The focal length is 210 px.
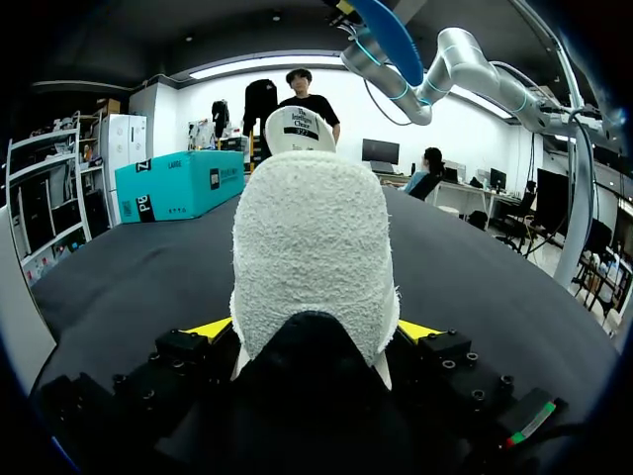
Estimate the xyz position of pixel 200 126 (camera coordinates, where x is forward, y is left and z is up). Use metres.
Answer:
(2.795, 1.970, 2.005)

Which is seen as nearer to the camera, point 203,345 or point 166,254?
point 203,345

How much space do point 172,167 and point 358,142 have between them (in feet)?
10.156

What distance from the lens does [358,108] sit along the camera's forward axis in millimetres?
2741

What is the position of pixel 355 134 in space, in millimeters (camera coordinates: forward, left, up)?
(2897, -634, 1687)

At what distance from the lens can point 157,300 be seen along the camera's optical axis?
0.159 metres

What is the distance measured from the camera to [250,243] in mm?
62

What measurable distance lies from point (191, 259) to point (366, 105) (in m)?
3.449

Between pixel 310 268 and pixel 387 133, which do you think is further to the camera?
pixel 387 133

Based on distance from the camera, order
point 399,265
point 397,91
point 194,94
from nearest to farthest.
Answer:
point 399,265 < point 397,91 < point 194,94

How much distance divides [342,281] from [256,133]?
3018 mm

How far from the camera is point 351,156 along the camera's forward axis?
302.5cm

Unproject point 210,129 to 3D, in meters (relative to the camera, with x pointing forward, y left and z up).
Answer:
(2.825, 1.761, 1.912)

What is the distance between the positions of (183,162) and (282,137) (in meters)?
0.338

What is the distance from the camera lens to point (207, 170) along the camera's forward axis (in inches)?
17.80

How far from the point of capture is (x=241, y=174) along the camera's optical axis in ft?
2.387

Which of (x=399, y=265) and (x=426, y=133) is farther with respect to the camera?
(x=426, y=133)

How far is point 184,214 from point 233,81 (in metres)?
3.555

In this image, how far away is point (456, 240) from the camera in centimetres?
32.7

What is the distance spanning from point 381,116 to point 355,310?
139.80 inches

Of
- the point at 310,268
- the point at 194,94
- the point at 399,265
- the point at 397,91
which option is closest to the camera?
the point at 310,268

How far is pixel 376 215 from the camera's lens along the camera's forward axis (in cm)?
6.2

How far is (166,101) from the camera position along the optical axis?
90.54 inches
